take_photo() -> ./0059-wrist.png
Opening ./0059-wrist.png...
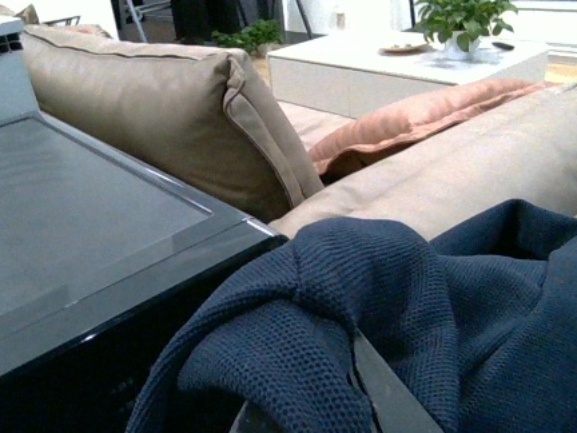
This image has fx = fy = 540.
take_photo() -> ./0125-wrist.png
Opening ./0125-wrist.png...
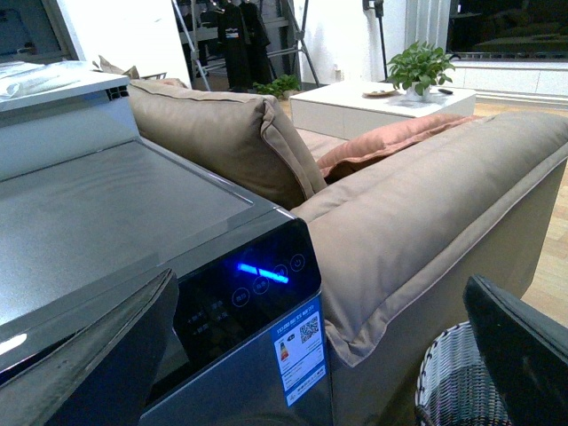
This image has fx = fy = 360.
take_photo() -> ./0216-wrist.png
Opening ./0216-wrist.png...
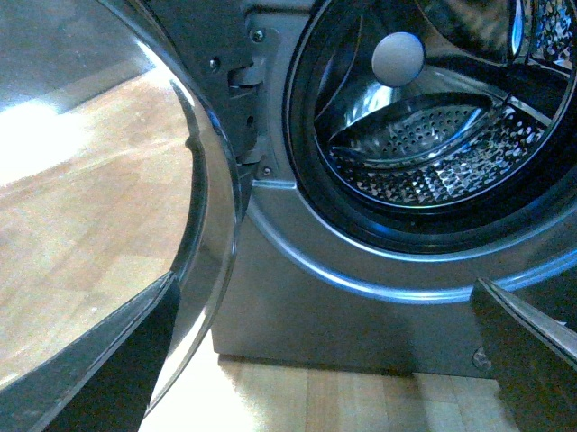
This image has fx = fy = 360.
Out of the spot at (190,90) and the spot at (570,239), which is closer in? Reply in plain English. Going with the spot at (190,90).
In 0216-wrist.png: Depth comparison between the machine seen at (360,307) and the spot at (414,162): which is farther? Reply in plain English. The spot at (414,162) is further.
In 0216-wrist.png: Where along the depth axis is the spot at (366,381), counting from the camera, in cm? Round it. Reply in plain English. 63 cm.
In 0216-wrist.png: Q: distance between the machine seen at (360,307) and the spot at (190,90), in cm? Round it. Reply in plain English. Around 43 cm, point to point.
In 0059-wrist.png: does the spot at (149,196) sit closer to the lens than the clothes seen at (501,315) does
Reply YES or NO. NO.
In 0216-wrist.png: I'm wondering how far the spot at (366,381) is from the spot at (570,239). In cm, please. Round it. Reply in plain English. Roughly 38 cm in a straight line.
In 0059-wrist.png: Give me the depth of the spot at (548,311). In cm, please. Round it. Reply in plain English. Roughly 12 cm.
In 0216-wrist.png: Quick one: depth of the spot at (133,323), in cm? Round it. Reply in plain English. Estimated at 8 cm.
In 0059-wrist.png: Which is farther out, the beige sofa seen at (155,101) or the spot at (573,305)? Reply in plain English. I'd go with the beige sofa seen at (155,101).
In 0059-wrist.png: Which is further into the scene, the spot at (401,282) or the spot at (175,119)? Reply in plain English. The spot at (175,119) is further away.
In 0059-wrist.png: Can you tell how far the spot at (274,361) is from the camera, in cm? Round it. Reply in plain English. I'd say 7 cm.
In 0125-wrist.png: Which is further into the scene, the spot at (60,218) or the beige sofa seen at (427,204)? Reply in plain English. That's the beige sofa seen at (427,204).
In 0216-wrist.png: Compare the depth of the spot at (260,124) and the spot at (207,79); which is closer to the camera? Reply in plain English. The spot at (207,79) is nearer.
